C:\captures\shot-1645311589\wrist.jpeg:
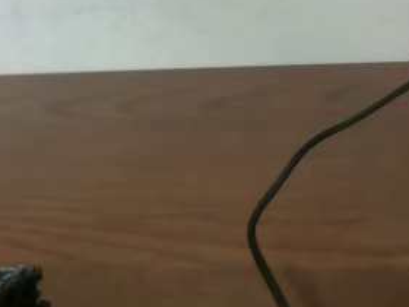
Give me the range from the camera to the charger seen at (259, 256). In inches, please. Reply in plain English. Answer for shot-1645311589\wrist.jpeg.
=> The distance from the camera to the charger seen at (259, 256) is 13.1 in.
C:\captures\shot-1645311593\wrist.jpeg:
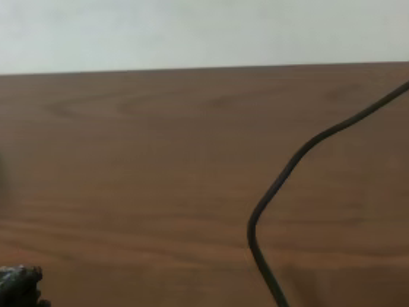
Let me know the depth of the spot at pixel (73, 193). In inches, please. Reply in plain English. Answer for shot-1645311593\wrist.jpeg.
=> The photo places the spot at pixel (73, 193) at a depth of 17.2 in.
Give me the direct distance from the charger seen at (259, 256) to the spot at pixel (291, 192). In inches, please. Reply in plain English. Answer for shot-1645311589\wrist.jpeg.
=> The direct distance between the charger seen at (259, 256) and the spot at pixel (291, 192) works out to 2.9 in.
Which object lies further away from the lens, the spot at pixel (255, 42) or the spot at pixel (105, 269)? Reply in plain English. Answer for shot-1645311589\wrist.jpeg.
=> Comparing the spot at pixel (105, 269) and the spot at pixel (255, 42), the more distant object is the spot at pixel (255, 42).
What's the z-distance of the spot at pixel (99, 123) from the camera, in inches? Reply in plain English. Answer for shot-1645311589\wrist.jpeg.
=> In camera coordinates, the spot at pixel (99, 123) has a depth of 21.5 in.
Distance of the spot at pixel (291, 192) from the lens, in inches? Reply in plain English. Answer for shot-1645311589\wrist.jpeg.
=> From the lens, the spot at pixel (291, 192) is about 15.2 in away.
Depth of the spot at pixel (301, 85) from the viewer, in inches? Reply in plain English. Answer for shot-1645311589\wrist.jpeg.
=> The distance between the lens and the spot at pixel (301, 85) is 21.5 in.
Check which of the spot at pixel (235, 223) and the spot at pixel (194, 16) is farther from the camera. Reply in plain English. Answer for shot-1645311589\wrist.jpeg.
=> Out of the spot at pixel (235, 223) and the spot at pixel (194, 16), the one further from the camera is the spot at pixel (194, 16).
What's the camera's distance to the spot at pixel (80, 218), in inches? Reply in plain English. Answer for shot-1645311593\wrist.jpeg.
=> The distance from the camera to the spot at pixel (80, 218) comes out to 16.0 in.
